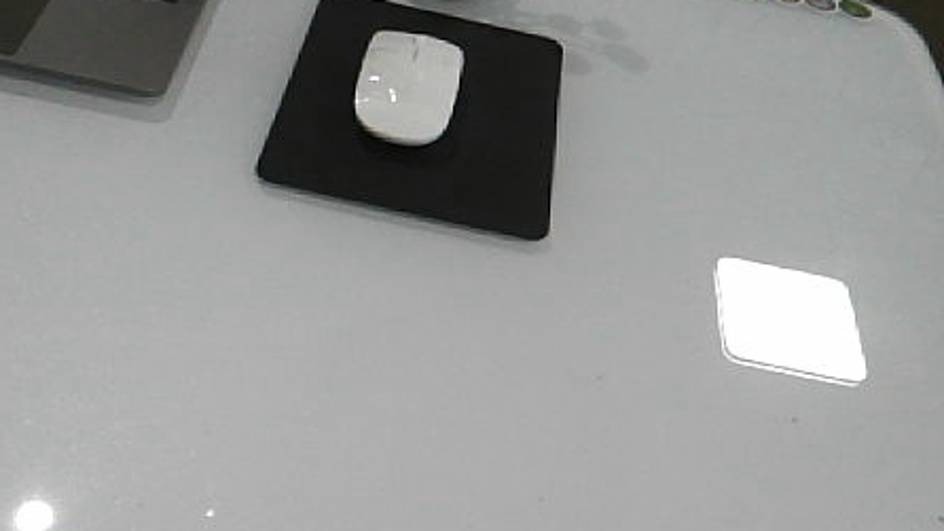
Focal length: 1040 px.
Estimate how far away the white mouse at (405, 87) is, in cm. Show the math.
Physical size ≈ 5.8 cm
Edges: (358, 75), (454, 101)
Size in the image = √((454 - 358)² + (101 - 75)²) = 99 px
Depth = focal length × physical size / size in the image = 1040 × 5.8 / 99 = 60.9 cm
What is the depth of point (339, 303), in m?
0.516
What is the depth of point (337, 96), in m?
0.623
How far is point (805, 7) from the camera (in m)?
0.791
